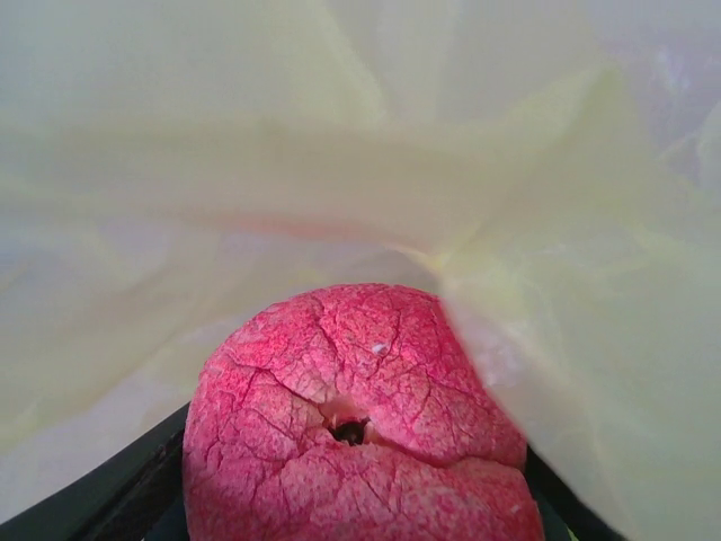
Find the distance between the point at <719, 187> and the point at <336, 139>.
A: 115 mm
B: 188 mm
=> B
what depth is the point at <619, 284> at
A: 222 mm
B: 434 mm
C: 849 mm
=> A
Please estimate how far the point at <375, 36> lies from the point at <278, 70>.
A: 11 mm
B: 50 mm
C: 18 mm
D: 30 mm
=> B
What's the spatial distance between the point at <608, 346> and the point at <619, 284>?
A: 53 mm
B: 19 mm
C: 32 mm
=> C
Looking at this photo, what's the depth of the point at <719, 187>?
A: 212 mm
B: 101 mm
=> A
